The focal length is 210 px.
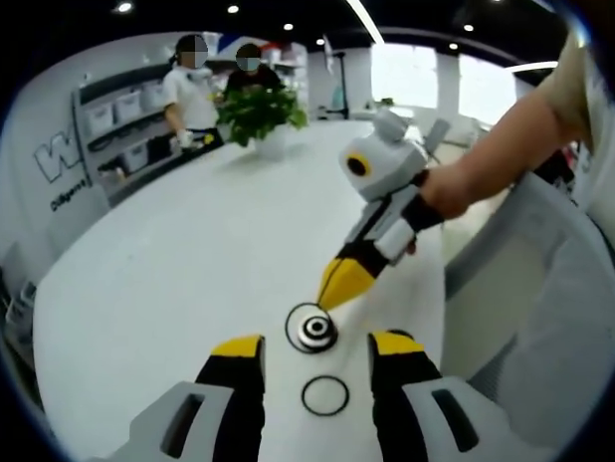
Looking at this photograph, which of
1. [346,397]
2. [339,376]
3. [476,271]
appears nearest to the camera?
[346,397]

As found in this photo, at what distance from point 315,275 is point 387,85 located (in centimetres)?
500.9

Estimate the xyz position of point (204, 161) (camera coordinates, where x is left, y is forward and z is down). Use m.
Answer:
(0.529, 0.958, -0.358)

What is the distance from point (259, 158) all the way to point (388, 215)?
2.448 feet

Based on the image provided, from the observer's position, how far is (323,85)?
12.983 ft

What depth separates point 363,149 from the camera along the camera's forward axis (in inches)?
7.12

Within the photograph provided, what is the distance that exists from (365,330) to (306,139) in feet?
3.313

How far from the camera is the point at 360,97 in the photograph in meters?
4.004

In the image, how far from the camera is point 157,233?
42.8cm

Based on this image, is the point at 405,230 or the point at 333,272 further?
the point at 333,272

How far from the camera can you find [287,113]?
678mm

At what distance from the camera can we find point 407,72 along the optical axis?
10.763 ft

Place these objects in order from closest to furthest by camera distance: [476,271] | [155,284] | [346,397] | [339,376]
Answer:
[346,397] → [339,376] → [476,271] → [155,284]

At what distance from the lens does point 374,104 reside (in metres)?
3.487

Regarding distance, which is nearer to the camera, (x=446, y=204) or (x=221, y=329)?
(x=446, y=204)

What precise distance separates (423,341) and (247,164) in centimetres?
77.5

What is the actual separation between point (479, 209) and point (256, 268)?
237.9 centimetres

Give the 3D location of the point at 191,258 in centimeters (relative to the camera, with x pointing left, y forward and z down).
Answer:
(21.0, 34.0, 4.8)

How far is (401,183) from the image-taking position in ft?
0.597

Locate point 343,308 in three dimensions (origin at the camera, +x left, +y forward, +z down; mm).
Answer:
(-43, 239, 92)

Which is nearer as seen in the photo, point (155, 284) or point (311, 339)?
point (311, 339)

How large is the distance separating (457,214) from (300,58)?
4601 mm

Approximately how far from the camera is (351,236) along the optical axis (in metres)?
0.211
